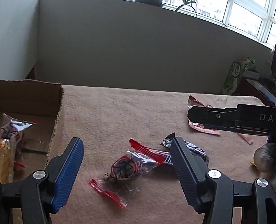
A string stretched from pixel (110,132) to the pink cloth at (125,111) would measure 0.068 m.
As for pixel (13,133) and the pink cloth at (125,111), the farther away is the pink cloth at (125,111).
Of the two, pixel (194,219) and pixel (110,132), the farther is pixel (110,132).
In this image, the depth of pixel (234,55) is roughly 0.938 m.
